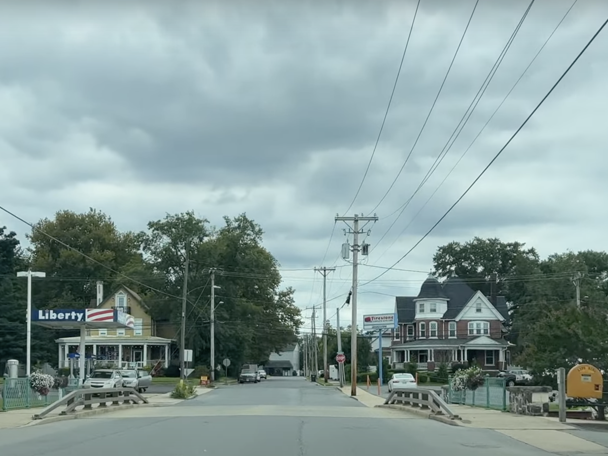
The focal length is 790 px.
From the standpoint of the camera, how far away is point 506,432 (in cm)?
2079

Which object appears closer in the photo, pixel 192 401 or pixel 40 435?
pixel 40 435

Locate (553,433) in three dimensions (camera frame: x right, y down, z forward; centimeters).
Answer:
(636, 523, 2042)

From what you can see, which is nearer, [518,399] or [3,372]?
[518,399]

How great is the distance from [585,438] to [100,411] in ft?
55.5

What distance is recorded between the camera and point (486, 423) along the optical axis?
23.8 metres

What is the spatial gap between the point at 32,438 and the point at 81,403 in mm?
9920

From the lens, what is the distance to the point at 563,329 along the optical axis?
27447 millimetres

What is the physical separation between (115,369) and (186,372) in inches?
1067

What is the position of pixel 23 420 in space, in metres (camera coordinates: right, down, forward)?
(-8.31, 5.70, 23.15)

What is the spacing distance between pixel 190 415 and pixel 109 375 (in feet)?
64.0

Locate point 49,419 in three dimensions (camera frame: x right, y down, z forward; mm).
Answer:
(-7733, 5816, 23766)

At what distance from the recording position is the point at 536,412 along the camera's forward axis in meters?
26.2

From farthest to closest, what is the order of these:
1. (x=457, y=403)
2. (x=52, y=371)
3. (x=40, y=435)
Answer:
1. (x=52, y=371)
2. (x=457, y=403)
3. (x=40, y=435)

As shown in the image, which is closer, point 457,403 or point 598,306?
point 457,403

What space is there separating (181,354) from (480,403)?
110 ft

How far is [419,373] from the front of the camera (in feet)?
254

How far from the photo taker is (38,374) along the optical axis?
103 feet

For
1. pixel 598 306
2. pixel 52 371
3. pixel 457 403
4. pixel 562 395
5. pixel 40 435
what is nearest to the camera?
pixel 40 435

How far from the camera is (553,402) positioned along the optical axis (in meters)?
31.3

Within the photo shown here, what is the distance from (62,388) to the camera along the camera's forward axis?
3396 cm

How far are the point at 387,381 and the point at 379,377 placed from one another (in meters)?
23.8

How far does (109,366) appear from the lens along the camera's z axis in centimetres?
6517
